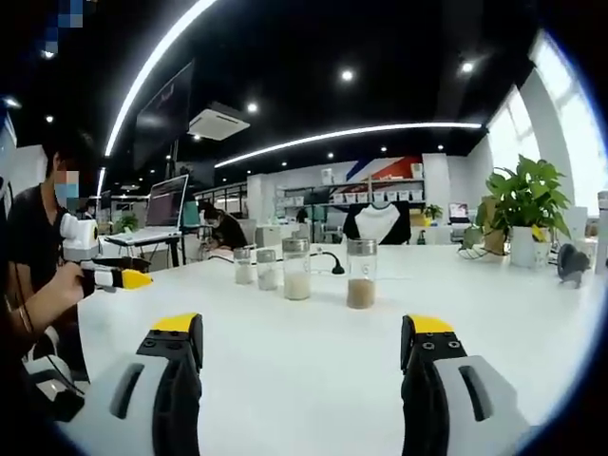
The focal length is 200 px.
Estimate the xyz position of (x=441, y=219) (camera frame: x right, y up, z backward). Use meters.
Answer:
(2.224, 0.129, -2.625)

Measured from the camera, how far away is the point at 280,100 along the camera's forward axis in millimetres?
2821

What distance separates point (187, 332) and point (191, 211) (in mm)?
2025

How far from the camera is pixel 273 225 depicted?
379.9 centimetres

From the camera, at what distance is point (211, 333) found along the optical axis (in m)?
0.245

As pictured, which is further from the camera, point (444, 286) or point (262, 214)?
point (262, 214)

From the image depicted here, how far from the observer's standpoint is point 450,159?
12.706 ft

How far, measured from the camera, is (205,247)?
2219 mm

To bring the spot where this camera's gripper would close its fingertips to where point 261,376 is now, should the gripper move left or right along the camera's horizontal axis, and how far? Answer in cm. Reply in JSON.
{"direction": "left", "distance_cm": 5.3}

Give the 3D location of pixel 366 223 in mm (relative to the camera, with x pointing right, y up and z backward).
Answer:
(414, 28, -1234)

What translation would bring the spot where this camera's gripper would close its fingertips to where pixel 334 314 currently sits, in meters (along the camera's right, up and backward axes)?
(0.045, -0.091, -0.185)

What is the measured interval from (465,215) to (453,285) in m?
2.940

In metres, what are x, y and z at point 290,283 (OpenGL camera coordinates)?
(-0.022, -0.110, -0.385)

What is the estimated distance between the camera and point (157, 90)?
5.809ft

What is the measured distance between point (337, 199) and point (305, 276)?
5.156m

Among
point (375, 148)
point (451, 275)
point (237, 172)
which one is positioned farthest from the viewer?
point (237, 172)

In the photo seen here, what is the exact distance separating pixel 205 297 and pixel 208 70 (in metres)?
2.834

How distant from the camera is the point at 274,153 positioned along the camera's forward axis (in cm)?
528.9

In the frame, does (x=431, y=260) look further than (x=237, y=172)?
No

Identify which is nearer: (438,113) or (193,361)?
(193,361)

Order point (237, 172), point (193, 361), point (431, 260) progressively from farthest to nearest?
1. point (237, 172)
2. point (431, 260)
3. point (193, 361)

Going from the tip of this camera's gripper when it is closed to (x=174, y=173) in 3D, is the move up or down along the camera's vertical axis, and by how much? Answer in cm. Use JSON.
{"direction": "up", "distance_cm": 32.0}

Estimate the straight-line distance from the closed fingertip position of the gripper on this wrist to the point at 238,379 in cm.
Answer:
13.2

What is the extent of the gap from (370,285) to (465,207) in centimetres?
316.5

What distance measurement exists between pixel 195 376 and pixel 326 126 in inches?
173.81

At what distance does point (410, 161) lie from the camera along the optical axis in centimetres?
450.3

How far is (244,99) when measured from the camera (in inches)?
104.92
